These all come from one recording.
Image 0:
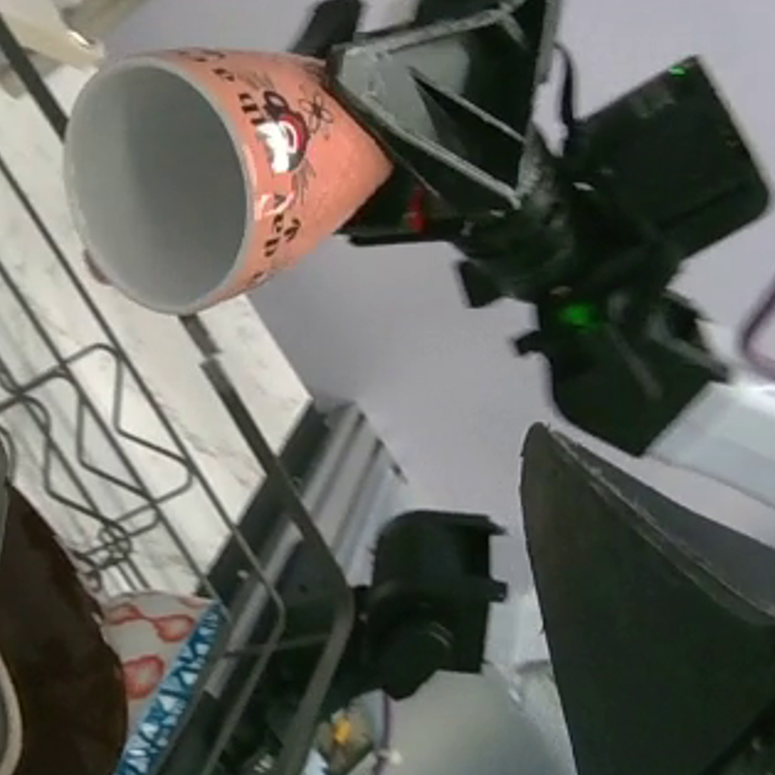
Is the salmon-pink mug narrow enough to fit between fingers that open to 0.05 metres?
No
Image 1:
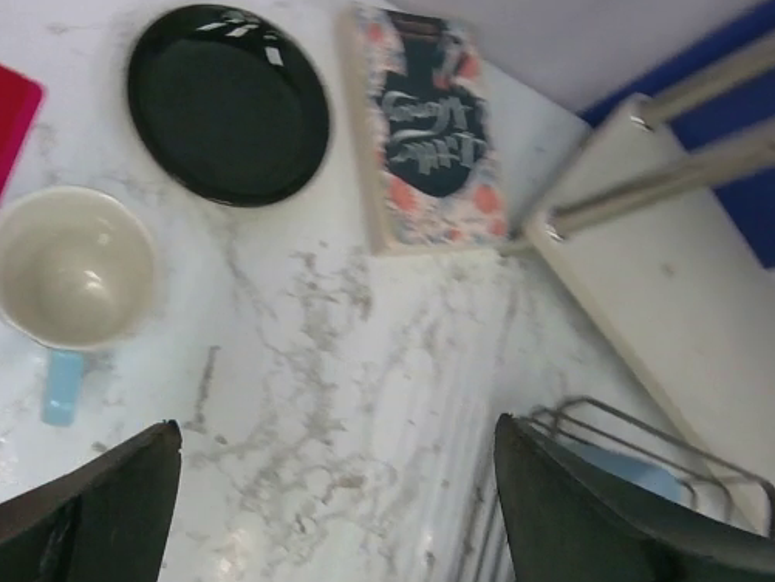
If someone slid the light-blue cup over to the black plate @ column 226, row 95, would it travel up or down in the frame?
up
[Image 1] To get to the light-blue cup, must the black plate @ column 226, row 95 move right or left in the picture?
left
